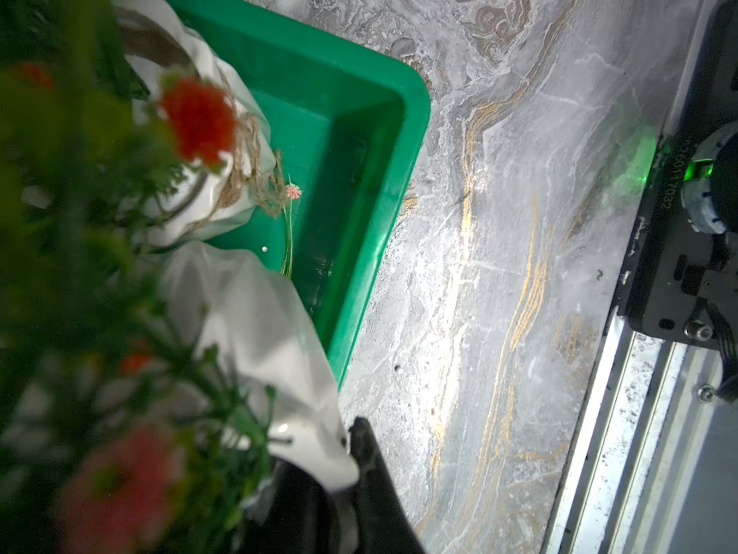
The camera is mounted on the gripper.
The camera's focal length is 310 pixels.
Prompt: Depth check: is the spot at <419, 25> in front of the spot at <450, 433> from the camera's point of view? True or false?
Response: True.

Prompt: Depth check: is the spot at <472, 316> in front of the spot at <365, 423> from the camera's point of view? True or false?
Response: False.

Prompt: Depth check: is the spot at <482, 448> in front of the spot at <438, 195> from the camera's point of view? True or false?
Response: False.

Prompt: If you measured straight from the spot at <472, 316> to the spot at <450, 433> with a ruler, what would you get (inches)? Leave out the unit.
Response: 3.1

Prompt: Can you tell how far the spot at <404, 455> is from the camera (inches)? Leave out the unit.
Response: 8.9

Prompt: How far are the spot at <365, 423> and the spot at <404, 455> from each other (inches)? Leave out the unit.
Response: 6.1

